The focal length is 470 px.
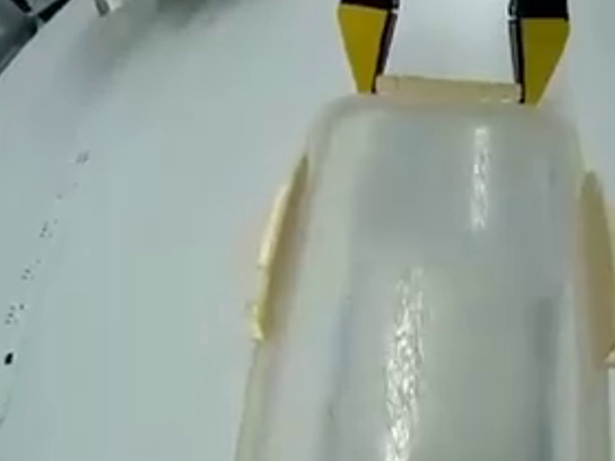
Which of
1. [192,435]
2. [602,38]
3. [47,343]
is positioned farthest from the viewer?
[602,38]

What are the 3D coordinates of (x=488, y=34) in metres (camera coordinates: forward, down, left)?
(0.381, -0.190, -0.151)

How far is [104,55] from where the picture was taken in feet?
1.986

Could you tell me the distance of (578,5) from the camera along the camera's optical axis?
394 mm

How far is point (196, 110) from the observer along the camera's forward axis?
0.418 m

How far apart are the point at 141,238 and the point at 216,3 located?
395mm

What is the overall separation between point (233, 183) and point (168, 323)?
112 millimetres

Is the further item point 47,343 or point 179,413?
point 47,343

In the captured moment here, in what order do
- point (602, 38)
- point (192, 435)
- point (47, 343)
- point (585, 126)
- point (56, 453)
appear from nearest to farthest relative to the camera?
point (192, 435) → point (56, 453) → point (585, 126) → point (47, 343) → point (602, 38)

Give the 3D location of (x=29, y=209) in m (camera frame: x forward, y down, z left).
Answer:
(0.436, -0.042, 0.298)

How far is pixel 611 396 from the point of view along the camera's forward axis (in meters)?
0.183

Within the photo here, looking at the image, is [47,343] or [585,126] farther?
[47,343]

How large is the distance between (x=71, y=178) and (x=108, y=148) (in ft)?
0.158

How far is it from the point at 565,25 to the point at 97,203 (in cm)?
37.1

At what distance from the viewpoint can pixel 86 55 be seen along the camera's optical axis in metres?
0.640

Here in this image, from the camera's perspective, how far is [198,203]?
13.43 inches

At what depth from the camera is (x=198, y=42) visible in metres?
0.510

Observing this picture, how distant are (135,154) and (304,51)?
179mm

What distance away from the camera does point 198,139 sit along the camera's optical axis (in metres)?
0.389

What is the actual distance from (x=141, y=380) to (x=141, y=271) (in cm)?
8.3

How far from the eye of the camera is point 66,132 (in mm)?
498

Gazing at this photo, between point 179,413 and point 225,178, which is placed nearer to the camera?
point 179,413

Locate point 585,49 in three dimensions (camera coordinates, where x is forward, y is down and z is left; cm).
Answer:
(34.6, -18.0, -23.1)
